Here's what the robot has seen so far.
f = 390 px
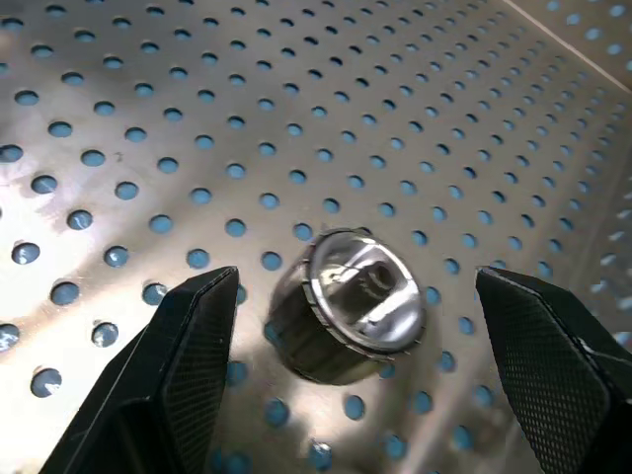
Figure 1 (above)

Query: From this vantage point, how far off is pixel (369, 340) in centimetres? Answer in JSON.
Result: {"estimate_cm": 9.6}
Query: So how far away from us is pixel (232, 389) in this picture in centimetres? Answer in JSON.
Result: {"estimate_cm": 10.9}
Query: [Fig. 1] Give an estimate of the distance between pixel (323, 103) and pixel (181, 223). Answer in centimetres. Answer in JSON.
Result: {"estimate_cm": 8.5}
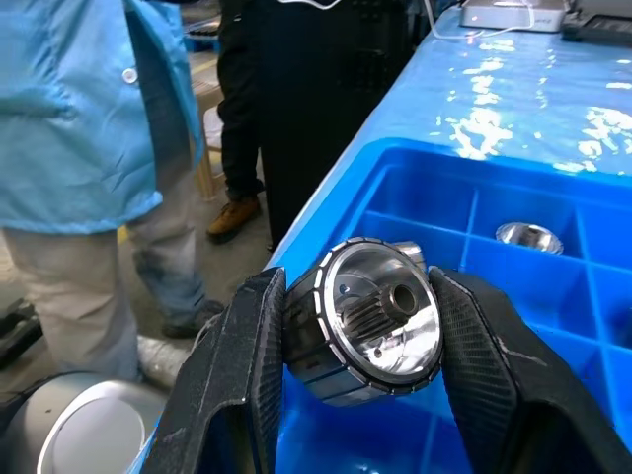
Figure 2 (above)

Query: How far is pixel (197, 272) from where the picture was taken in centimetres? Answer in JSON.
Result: {"estimate_cm": 90.6}
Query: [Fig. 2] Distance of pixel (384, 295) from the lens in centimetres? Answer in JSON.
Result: {"estimate_cm": 8.2}
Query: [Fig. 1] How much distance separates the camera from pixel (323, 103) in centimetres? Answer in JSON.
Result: {"estimate_cm": 17.0}
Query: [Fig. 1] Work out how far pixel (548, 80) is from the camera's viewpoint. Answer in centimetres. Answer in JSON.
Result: {"estimate_cm": 23.1}
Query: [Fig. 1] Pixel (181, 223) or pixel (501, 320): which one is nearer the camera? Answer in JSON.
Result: {"estimate": "pixel (501, 320)"}
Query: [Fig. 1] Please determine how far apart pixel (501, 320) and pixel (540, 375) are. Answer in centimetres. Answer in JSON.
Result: {"estimate_cm": 1.9}
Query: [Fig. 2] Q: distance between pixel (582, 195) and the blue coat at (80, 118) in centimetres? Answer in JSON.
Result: {"estimate_cm": 48.4}
